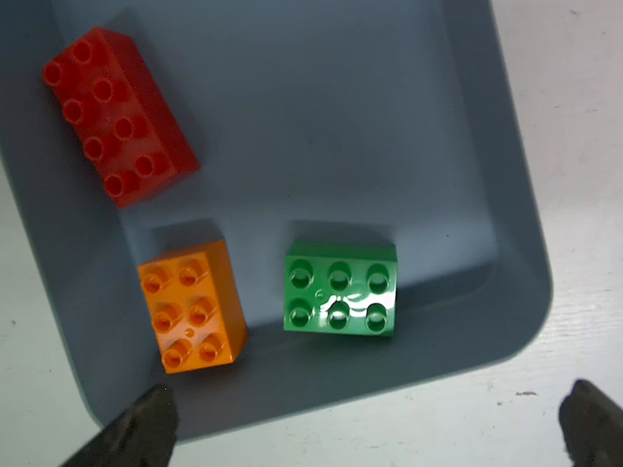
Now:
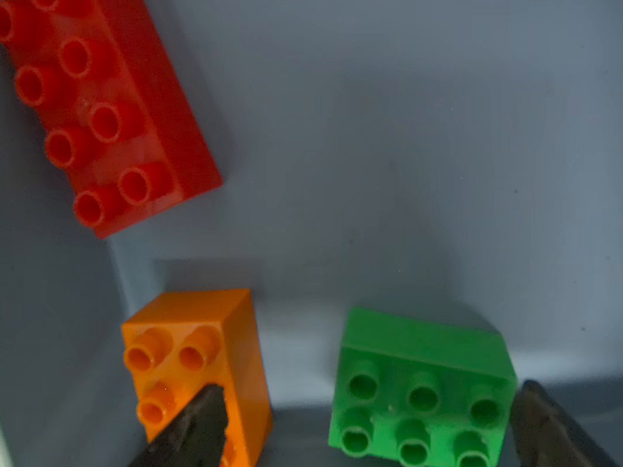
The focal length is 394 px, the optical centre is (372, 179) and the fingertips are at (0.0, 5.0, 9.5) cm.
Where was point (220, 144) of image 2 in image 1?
[197, 142]
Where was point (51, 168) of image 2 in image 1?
[89, 164]
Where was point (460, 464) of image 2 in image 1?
[368, 324]
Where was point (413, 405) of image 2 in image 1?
[333, 287]
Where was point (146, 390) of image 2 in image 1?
[157, 308]
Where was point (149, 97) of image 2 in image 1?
[149, 112]
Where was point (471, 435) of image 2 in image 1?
[373, 303]
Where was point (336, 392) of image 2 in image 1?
[285, 293]
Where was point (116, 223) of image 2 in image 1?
[133, 194]
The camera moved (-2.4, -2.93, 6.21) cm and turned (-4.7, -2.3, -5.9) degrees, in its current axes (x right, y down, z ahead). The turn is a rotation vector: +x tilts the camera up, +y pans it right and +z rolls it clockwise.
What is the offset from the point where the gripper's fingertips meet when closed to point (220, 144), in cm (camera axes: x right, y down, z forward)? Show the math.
Same point in image 1: (197, 142)
Lens distortion: small
Corrected for the turn = (197, 142) rotated by (4.7, 2.3, 5.9) degrees = (220, 93)
Disparity in y = 93 − 144 = -51 px
Pixels from centre = 93 − 179 = -86 px
Depth = (focal length × move down − pixels from centre × move ahead) ÷ disparity = (394 × (-2.93) − (-86) × 6.21) ÷ (-51) = (-1154.42 − (-534.06)) ÷ (-51) = -620.36 ÷ (-51) = 12.2 cm
Right of the camera = (x − centre x) × depth ÷ focal length = (220 − 372) × 12.2 ÷ 394 = -4.7 cm
Down from the camera = (y − centre y) × depth ÷ focal length = (144 − 179) × 12.2 ÷ 394 = -1.1 cm
From the fingertips = (right, down, depth) − fingertips = (-4.7, -1.1, 12.2) − (0.0, 5.0, 9.5) = (-4.7, -6.1, 2.7) cm
Would closing now pinch that exact spot? no
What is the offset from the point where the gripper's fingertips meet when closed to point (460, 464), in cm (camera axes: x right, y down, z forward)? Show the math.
Same point in image 1: (368, 324)
Lens distortion: small
Corrected for the turn = (368, 324) rotated by (4.7, 2.3, 5.9) degrees = (371, 288)
Disparity in y = 288 − 464 = -176 px
Pixels from centre = 288 − 179 = 109 px
Depth = (focal length × move down − pixels from centre × move ahead) ÷ disparity = (394 × (-2.93) − 109 × 6.21) ÷ (-176) = (-1154.42 − 676.89) ÷ (-176) = -1831.31 ÷ (-176) = 10.4 cm
Right of the camera ≈ 2.3 cm
Down from the camera ≈ 7.1 cm
From the fingertips = (right, down, depth) − fingertips = (2.3, 7.1, 10.4) − (0.0, 5.0, 9.5) = (2.3, 2.1, 0.9) cm
Would closing now pinch that exact spot? no
